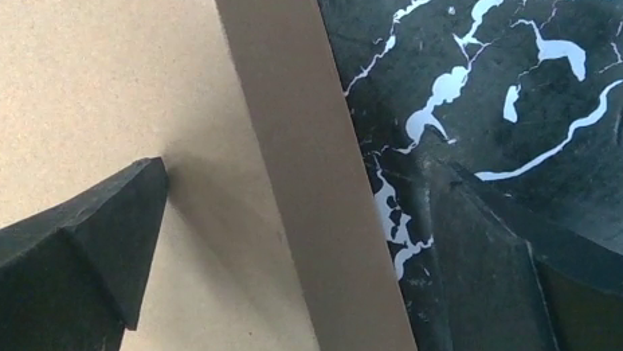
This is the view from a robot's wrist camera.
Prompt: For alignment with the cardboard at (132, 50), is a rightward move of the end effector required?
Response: No.

